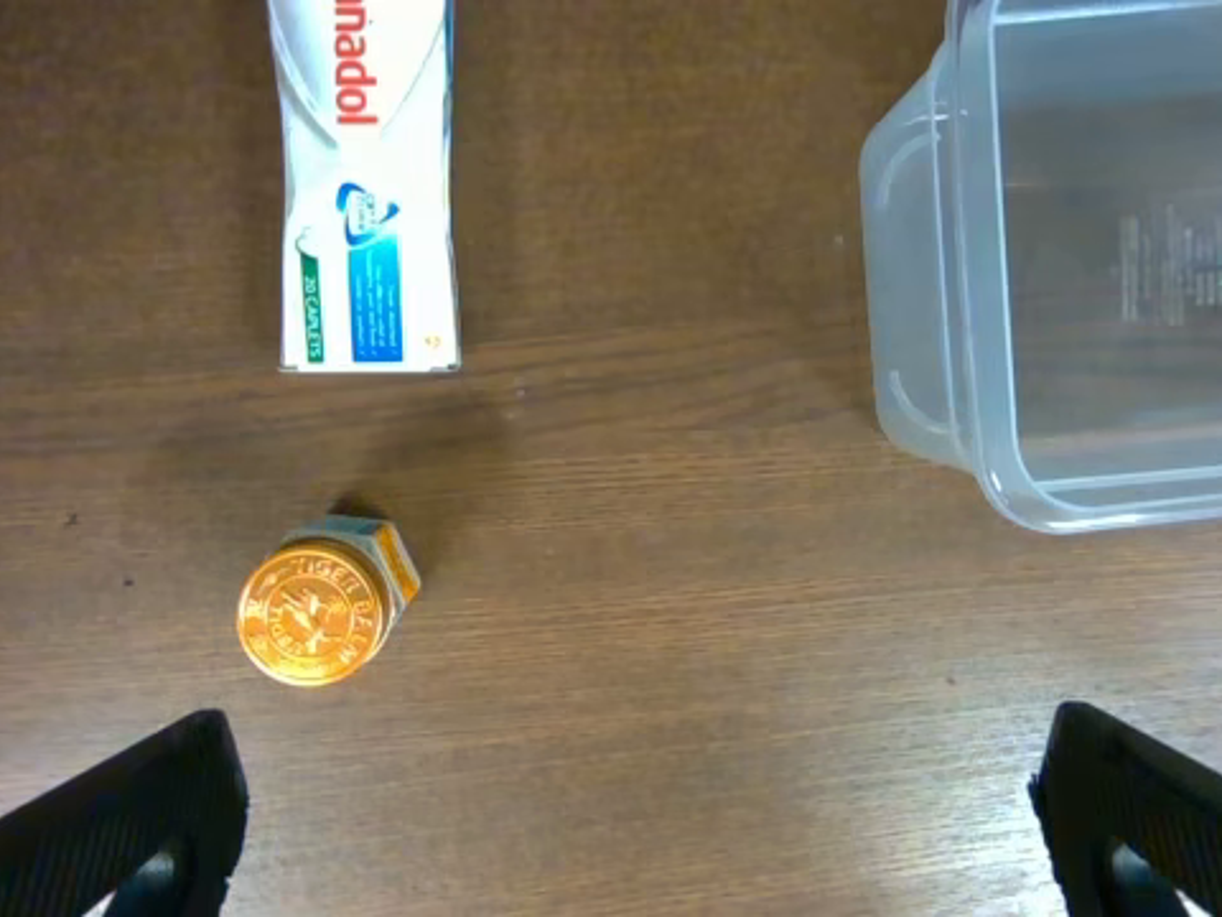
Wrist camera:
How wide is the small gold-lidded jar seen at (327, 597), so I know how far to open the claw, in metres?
Around 0.037 metres.
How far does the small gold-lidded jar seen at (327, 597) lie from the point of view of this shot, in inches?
Around 8.7 inches.
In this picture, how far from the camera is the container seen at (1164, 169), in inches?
Around 11.2 inches.
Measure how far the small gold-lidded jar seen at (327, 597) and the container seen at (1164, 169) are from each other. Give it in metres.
Around 0.305 metres.
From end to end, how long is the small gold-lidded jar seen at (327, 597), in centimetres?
Around 5.6 centimetres.
